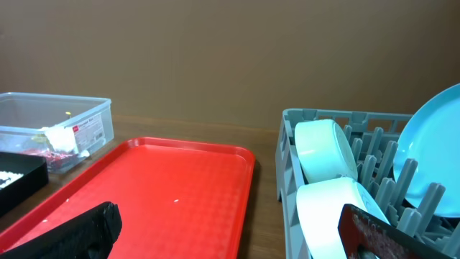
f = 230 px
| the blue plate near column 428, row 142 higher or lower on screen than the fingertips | Higher. |
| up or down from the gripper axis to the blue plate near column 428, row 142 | Down. |
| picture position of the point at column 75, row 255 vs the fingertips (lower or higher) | Lower. |
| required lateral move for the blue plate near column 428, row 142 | Right. |
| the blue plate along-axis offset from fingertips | 25 cm. |
